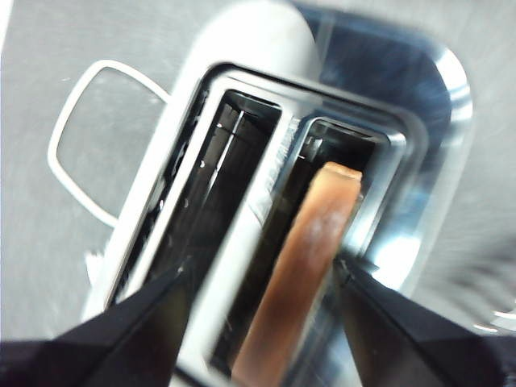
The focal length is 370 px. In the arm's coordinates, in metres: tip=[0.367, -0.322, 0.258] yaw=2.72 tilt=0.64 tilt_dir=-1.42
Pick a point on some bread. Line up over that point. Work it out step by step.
Bread: at (311, 266)
Where the gripper would land: (290, 277)
Offset right in the picture ≈ 0.009 m
Offset up in the picture ≈ 0.005 m
Picture right, in the arm's axes = (cos(yaw), sin(yaw)) = (cos(2.72), sin(2.72)) = (-0.912, 0.409)
Picture up, in the arm's axes = (-sin(yaw), cos(yaw)) = (-0.409, -0.912)
Move = offset right × picture right + offset up × picture up = 0.009 × (-0.912, 0.409) + 0.005 × (-0.409, -0.912) = (-0.010, -0.001) m
Goal = tip + move = (0.367, -0.322) + (-0.010, -0.001) = (0.357, -0.323) m
Length of the move = √((-0.010)² + (-0.001)²) = 0.010 m
Lined up to begin with (within 0.02 m)? 0.010 < 0.02, so yes
